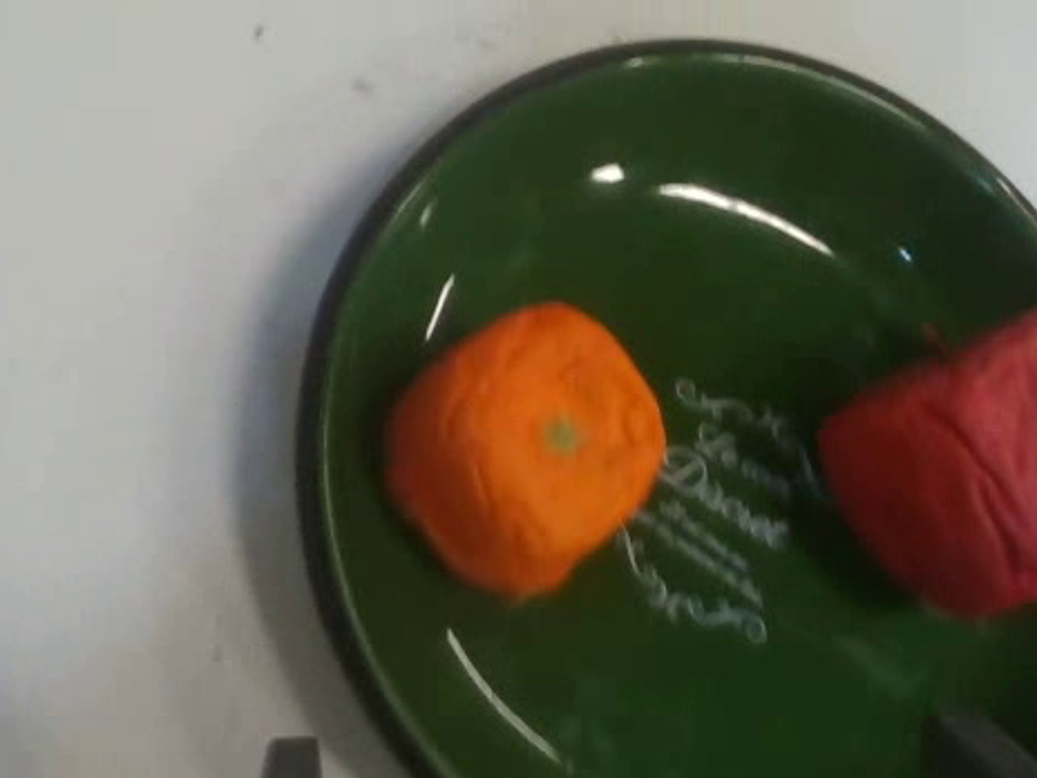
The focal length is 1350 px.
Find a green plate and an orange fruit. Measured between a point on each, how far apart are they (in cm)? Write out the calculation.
Green plate: pixel (588, 758), depth ≈ 33.4 cm
Orange fruit: pixel (524, 448), depth ≈ 30.0 cm
Difference across the image ≈ 7.7 cm
Depth difference = 33.4 - 30.0 = 3.4 cm
Straight-line distance = √(difference across the image² + depth difference²) = √(7.7² + 3.4²) = 8.4 cm
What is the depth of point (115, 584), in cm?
32.1
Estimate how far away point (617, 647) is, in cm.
34.4
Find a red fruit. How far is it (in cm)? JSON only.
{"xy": [964, 461], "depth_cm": 31.3}
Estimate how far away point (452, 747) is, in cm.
31.3
